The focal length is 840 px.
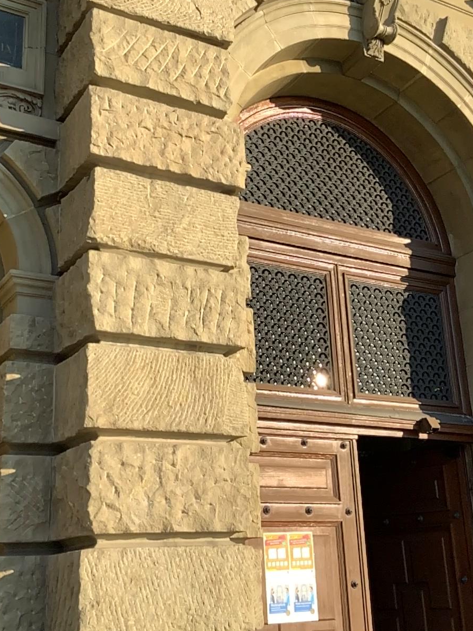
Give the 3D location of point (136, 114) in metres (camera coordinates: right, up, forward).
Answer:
(-0.58, 1.17, 4.88)

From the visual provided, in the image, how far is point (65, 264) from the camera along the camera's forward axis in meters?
4.62

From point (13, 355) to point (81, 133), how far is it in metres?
1.31

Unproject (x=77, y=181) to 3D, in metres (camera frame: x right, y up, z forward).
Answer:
(-0.90, 0.75, 4.76)

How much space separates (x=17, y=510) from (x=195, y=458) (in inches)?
37.6

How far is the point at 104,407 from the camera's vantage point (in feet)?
14.1

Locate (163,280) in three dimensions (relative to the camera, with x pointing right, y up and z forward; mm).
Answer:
(-401, 193, 4671)

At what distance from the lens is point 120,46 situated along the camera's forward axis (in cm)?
493

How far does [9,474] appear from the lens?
4480 mm

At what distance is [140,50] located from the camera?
196 inches

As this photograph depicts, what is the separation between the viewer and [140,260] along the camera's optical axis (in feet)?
15.2

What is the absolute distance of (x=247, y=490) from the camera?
4.50 meters

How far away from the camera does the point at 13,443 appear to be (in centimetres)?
458

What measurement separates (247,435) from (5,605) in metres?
1.50

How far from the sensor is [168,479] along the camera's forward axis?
171 inches
